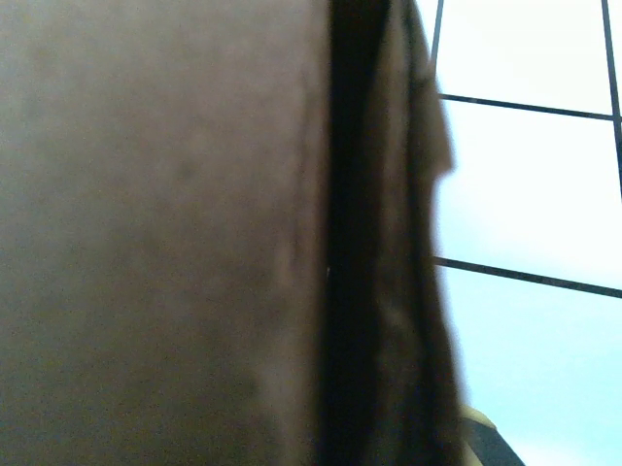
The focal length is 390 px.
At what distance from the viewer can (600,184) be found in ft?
0.62

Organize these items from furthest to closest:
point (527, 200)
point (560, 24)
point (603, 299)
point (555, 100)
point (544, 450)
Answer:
point (560, 24) > point (555, 100) > point (527, 200) > point (603, 299) > point (544, 450)

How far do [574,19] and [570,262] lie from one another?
163mm

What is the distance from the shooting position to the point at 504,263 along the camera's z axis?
177mm

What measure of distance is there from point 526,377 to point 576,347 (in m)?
0.03

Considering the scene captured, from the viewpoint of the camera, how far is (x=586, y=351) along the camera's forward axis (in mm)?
160

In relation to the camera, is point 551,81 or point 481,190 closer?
point 481,190

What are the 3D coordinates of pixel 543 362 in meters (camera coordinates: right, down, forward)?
(0.098, 0.053, 0.159)

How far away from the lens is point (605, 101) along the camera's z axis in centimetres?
21.0

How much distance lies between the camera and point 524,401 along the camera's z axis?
0.15m

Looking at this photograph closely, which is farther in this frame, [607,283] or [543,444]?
[607,283]

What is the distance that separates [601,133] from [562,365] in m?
0.13

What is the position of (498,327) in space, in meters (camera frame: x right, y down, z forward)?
(0.081, 0.039, 0.166)

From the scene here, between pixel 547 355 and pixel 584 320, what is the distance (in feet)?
0.08

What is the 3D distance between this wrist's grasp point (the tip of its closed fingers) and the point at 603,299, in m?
0.15

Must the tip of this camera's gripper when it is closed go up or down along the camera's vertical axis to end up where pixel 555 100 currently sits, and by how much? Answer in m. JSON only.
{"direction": "up", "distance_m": 0.111}

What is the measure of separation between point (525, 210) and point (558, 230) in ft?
0.06

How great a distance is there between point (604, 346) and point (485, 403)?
0.06 meters

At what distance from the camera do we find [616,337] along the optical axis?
162 mm

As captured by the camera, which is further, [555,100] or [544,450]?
[555,100]

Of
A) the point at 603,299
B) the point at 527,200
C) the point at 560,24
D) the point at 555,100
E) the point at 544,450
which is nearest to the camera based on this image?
the point at 544,450

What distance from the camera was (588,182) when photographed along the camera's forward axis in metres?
0.19

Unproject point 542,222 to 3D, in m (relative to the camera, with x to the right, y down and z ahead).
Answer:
(0.112, -0.007, 0.184)

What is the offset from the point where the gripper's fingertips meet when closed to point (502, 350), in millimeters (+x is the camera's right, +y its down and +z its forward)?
(80, 14, 69)

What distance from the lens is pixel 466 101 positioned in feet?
0.71

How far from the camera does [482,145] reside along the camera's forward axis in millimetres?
203
